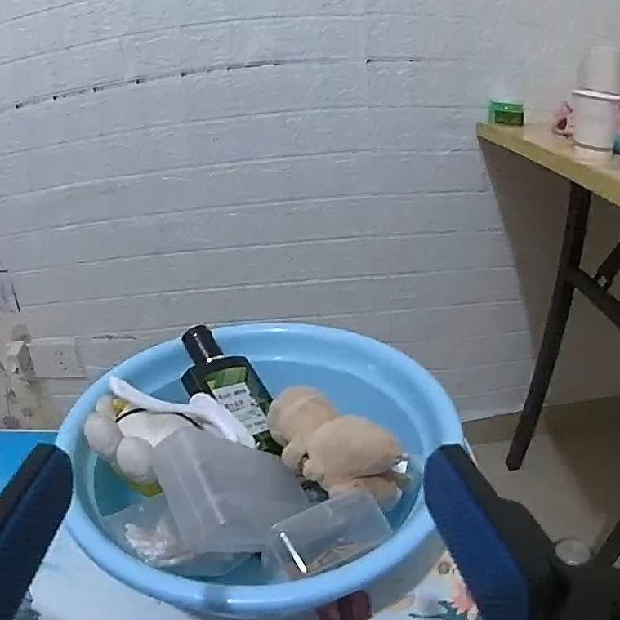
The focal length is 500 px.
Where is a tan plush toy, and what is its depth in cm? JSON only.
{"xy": [342, 453], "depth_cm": 26.3}
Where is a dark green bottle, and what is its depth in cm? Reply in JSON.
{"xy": [229, 380], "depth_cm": 36.0}
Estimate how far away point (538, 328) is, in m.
0.94
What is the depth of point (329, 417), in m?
0.30
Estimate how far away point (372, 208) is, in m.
0.84
